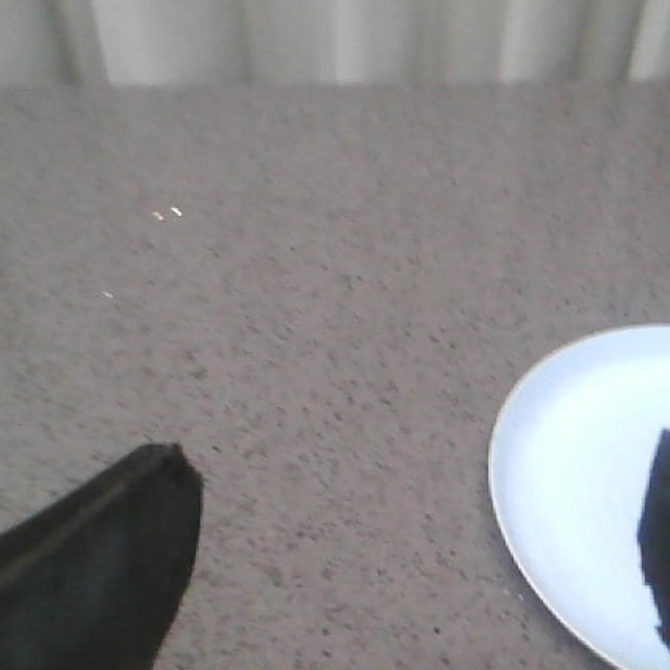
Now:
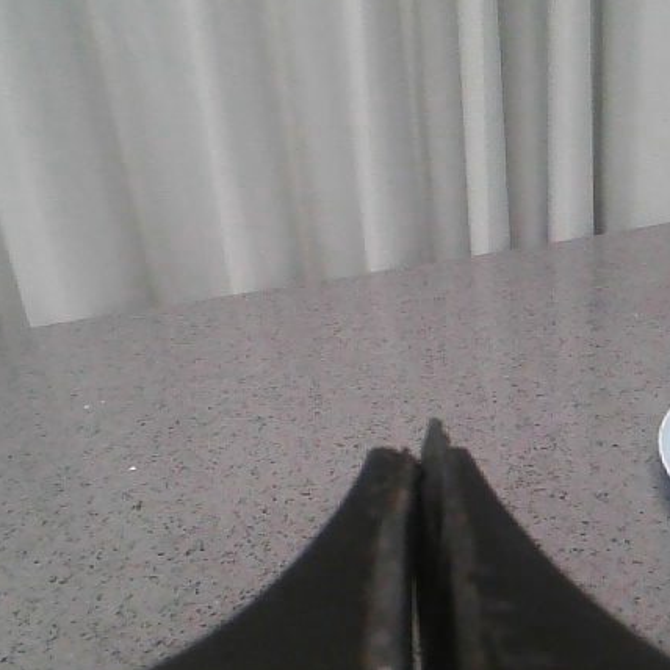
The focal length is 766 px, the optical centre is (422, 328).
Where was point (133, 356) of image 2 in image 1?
[218, 152]
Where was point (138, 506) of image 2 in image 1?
[207, 379]
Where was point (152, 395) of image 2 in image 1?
[235, 217]
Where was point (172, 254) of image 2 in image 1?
[273, 19]
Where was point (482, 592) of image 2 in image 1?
on the gripper
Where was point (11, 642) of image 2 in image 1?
hidden
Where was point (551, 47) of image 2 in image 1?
out of view
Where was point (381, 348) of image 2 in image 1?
[503, 205]
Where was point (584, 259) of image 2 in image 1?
out of view
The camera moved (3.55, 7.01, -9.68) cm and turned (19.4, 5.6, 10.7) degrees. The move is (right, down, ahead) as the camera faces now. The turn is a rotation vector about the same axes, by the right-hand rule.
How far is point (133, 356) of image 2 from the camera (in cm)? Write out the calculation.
In image 1: (218, 152)
Lens distortion: small
Without the rotation = (218, 152) rotated by (-19.4, -5.6, -10.7) degrees = (132, 461)
Disparity in y = 461 - 356 = 105 px
Pixels from centre = 461 - 328 = 133 px
Depth = (focal length × move down - pixels from centre × move ahead) / disparity = (766 × 7.01 - 133 × (-9.68)) / 105 = (5369.66 - (-1287.44)) / 105 = 6657.1 / 105 = 63.4 cm
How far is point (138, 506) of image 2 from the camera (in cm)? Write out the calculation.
In image 1: (207, 379)
Lens distortion: small
Without the rotation = (207, 379) rotated by (-19.4, -5.6, -10.7) degrees = (139, 716)
Disparity in y = 716 - 506 = 210 px
Pixels from centre = 716 - 328 = 388 px
Depth = (focal length × move down - pixels from centre × move ahead) / disparity = (766 × 7.01 - 388 × (-9.68)) / 210 = (5369.66 - (-3755.84)) / 210 = 9125.5 / 210 = 43.5 cm
